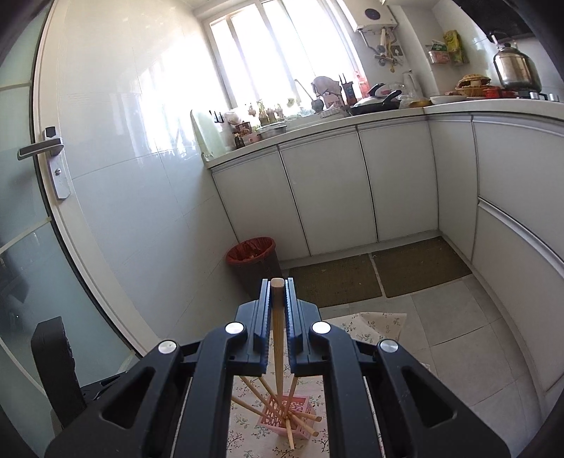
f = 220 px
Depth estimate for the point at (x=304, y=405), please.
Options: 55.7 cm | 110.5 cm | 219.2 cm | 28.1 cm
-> 28.1 cm
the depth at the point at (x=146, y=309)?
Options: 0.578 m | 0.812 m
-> 0.578 m
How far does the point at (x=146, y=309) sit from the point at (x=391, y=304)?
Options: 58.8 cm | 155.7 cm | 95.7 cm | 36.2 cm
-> 95.7 cm
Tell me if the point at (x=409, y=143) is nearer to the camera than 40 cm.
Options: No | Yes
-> No
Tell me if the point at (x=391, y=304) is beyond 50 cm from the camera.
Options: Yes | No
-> Yes
